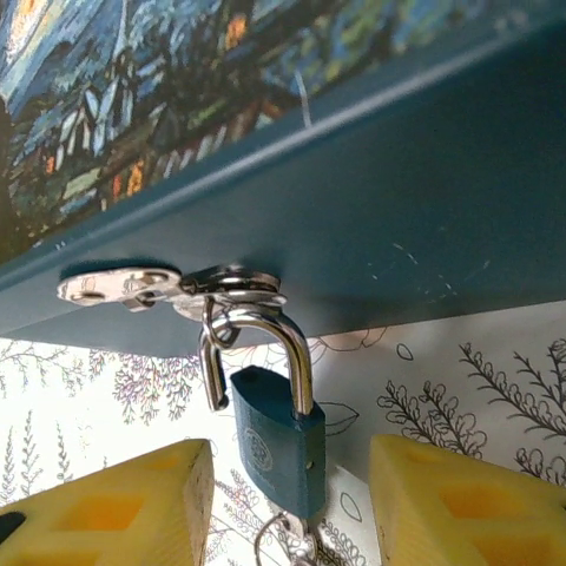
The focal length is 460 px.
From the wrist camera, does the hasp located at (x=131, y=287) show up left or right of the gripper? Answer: left
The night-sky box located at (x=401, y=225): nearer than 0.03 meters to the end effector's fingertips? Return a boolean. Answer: false
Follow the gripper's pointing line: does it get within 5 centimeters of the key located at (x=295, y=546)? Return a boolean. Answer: true
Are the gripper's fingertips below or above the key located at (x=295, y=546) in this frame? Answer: above
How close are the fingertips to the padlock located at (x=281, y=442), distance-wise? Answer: 0.6 centimeters
